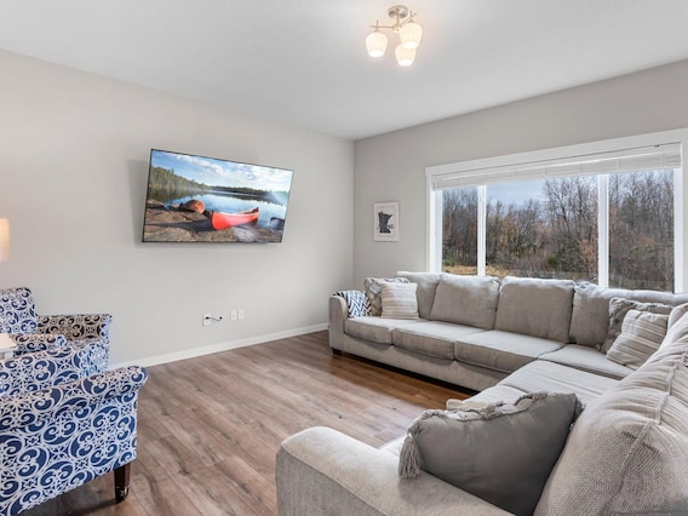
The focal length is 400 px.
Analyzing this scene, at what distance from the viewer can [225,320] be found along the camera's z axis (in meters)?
4.51

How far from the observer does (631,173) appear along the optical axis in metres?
3.47

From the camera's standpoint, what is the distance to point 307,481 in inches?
44.2

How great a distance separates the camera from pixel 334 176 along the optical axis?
5501mm

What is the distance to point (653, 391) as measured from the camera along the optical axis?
87 centimetres

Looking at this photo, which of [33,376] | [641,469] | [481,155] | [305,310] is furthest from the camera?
[305,310]

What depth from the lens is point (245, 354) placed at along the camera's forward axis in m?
4.34

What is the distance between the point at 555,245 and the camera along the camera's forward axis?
3.95 metres

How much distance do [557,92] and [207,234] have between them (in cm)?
369

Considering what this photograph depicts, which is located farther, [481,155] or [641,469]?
[481,155]

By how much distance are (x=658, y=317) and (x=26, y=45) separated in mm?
4849

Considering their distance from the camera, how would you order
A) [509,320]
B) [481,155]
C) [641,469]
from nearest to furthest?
[641,469] → [509,320] → [481,155]

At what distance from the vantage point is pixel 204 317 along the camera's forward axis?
433 cm

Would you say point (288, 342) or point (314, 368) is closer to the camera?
point (314, 368)

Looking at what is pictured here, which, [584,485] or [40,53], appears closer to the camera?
[584,485]

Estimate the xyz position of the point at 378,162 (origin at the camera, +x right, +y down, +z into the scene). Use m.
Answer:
(0.46, -1.27, 5.38)

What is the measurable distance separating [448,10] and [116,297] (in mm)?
3558

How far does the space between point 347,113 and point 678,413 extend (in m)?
4.21

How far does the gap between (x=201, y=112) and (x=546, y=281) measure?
3756 mm

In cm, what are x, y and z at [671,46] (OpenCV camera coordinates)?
(238, -153, 287)

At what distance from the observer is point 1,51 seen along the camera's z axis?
3143 mm

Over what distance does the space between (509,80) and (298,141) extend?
256cm

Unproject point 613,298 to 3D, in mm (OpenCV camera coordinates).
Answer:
(2012, 302, 2961)
